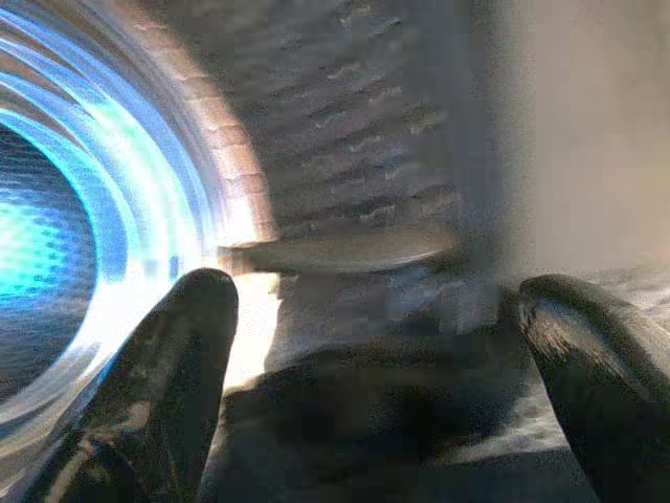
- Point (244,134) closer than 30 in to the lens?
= Yes
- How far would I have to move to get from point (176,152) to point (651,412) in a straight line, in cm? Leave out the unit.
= 49.2
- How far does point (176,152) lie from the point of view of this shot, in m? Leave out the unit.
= 0.476
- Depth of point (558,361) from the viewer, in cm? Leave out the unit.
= 8.1
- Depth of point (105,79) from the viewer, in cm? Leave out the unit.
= 43.8
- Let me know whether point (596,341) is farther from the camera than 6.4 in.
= No
